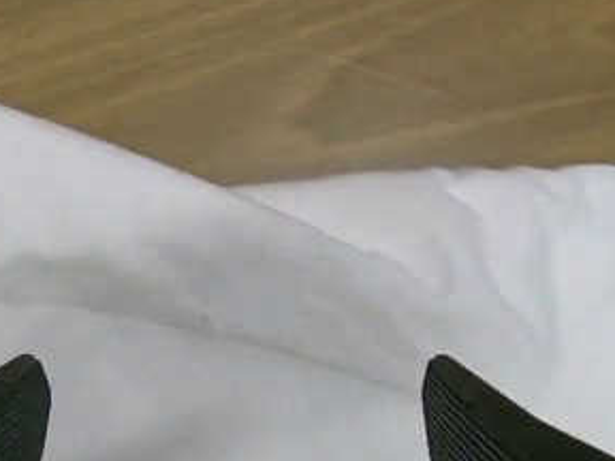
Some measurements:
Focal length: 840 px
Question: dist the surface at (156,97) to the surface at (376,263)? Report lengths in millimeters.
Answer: 76 millimeters

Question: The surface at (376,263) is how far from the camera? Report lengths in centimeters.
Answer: 23.7 centimeters

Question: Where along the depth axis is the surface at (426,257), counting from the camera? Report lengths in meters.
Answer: 0.242 meters

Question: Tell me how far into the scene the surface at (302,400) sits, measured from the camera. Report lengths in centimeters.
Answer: 22.2 centimeters

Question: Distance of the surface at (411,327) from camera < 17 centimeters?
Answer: No

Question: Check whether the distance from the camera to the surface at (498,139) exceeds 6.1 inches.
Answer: Yes

